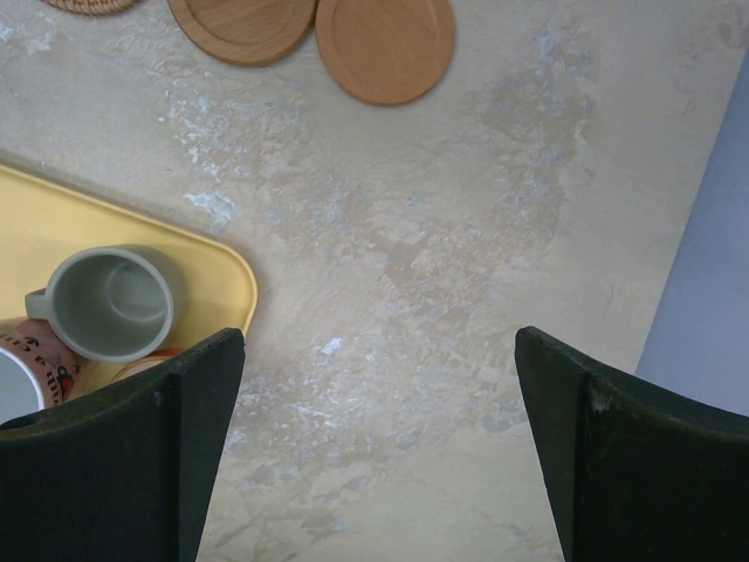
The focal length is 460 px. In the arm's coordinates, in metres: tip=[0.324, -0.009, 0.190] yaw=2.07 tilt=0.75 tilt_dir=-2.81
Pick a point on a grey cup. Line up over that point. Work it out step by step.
Grey cup: at (110, 301)
Spot straight below the gripper: (344, 271)
Gap right in the image ~ -0.151 m
Gap up in the image ~ -0.014 m
Image right, in the arm's axes = (cos(yaw), sin(yaw)) = (cos(2.07), sin(2.07)) = (-0.479, 0.878)
Image up, in the arm's axes = (-sin(yaw), cos(yaw)) = (-0.878, -0.479)
Move = gap right * image right + gap up * image up = -0.151 * (-0.479, 0.878) + (-0.014) * (-0.878, -0.479) = (0.085, -0.126) m
Goal = tip + move = (0.324, -0.009) + (0.085, -0.126) = (0.409, -0.135) m
Length of the move = sqrt(0.085**2 + (-0.126)**2) = 0.152 m
Already lined up (within 0.02 m)? 0.152 >= 0.02, so no
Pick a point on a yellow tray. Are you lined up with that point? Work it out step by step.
Yellow tray: at (50, 221)
Spot straight below the gripper: (344, 271)
Gap right in the image ~ -0.186 m
Gap up in the image ~ 0.037 m
Image right, in the arm's axes = (cos(yaw), sin(yaw)) = (cos(2.07), sin(2.07)) = (-0.479, 0.878)
Image up, in the arm's axes = (-sin(yaw), cos(yaw)) = (-0.878, -0.479)
Move = gap right * image right + gap up * image up = -0.186 * (-0.479, 0.878) + 0.037 * (-0.878, -0.479) = (0.057, -0.181) m
Goal = tip + move = (0.324, -0.009) + (0.057, -0.181) = (0.381, -0.190) m
Length of the move = sqrt(0.057**2 + (-0.181)**2) = 0.190 m
Lined up (within 0.02 m)? 0.190 >= 0.02, so no
